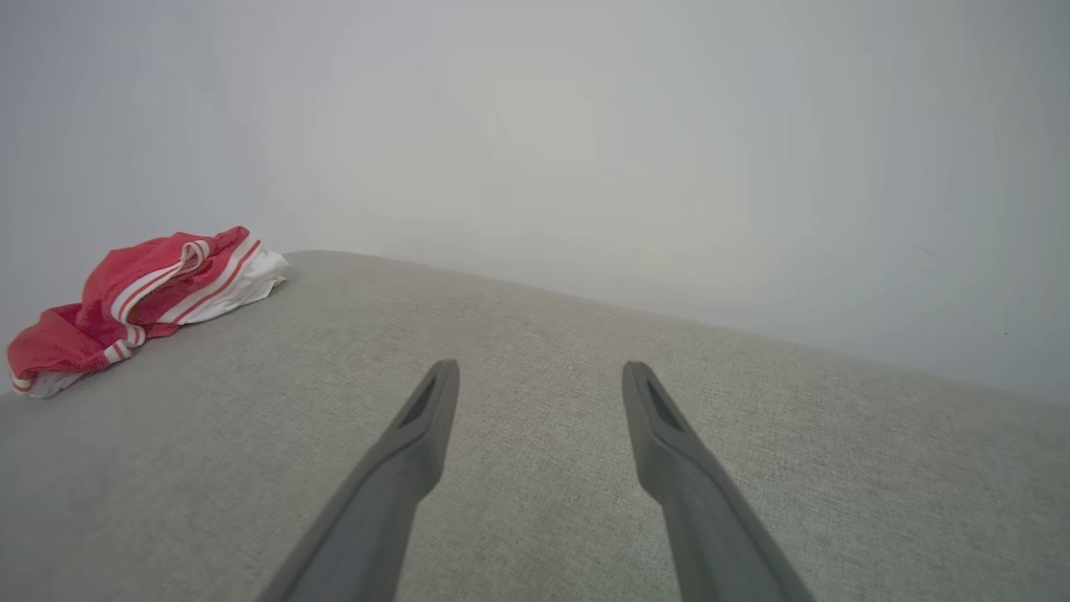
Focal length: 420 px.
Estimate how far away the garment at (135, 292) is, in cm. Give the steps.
Physical size ~ 8.7 cm
Endpoints: (116, 249), (156, 338)
Apparent size = sqrt((156 - 116)**2 + (338 - 249)**2) = 98 px
Distance from the camera = focal length * physical size / apparent size = 420 * 8.7 / 98 = 37.3 cm
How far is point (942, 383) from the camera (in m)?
0.256
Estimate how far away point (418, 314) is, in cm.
36.1
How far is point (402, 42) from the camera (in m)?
0.482
